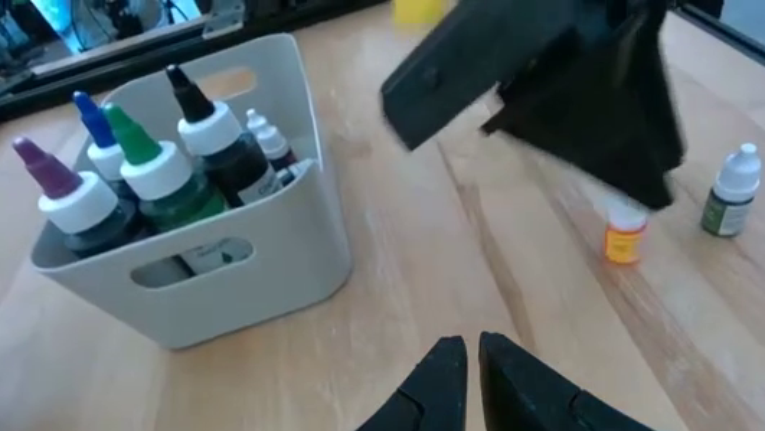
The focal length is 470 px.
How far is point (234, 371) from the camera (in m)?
0.25
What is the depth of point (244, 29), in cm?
55.8
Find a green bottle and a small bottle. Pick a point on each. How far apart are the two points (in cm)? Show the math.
Green bottle: at (179, 196), depth ≈ 21.7 cm
Small bottle: at (729, 202), depth ≈ 22.3 cm
Difference across the image ≈ 26.2 cm
Depth difference = 22.3 - 21.7 = 0.6 cm
Total distance = sqrt(difference across the image^2 + depth difference^2) = sqrt(26.2^2 + 0.6^2) = 26.2 cm
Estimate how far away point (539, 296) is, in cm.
24.1
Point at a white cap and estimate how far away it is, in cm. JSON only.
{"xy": [77, 211], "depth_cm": 20.4}
